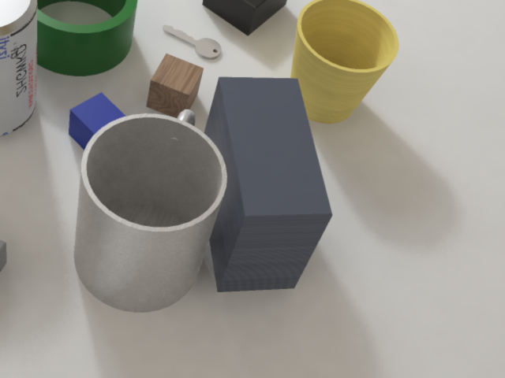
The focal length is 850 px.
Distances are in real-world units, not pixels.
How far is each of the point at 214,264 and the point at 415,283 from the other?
0.151 meters

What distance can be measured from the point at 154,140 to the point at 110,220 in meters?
0.083

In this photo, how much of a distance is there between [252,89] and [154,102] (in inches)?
4.69

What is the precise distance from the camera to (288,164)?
54.2 centimetres

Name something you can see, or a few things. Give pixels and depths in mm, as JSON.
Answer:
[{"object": "cup", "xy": [343, 46], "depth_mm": 707}, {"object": "key", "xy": [200, 45], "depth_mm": 717}]

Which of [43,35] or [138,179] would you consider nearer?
[138,179]

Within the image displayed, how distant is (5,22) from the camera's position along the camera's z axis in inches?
21.37

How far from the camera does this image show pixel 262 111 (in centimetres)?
56.3

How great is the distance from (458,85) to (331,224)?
0.208 m

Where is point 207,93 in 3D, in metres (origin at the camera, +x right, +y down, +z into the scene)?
(-0.037, -0.078, 0.692)

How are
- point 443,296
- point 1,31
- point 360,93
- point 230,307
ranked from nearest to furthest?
point 1,31 → point 230,307 → point 443,296 → point 360,93

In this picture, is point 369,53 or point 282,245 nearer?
point 282,245

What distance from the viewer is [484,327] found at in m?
0.619

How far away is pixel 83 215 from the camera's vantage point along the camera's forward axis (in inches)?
20.34

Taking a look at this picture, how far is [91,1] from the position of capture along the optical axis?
2.360 feet

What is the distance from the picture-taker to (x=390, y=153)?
697 millimetres

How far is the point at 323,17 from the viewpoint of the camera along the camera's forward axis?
2.250 ft

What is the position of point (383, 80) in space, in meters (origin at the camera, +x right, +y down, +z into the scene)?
(0.114, -0.094, 0.744)
